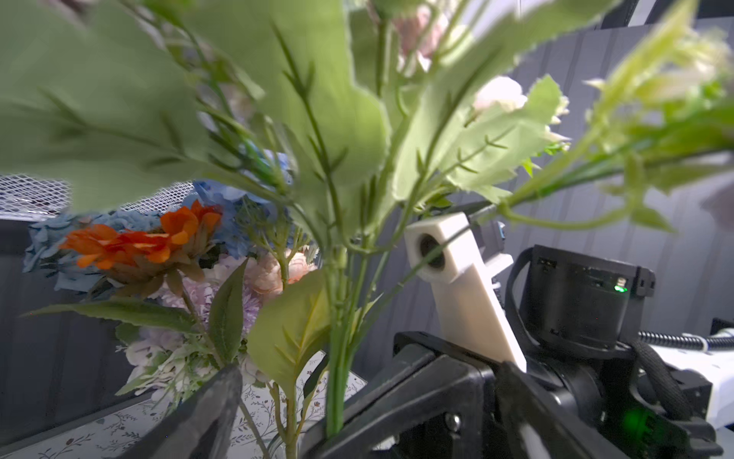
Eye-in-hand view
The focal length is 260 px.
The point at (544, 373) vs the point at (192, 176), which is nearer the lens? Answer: the point at (192, 176)
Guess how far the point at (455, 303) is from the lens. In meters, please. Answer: around 0.150 metres
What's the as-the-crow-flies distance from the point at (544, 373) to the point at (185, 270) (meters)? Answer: around 0.245 metres
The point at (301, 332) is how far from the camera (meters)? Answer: around 0.228 metres
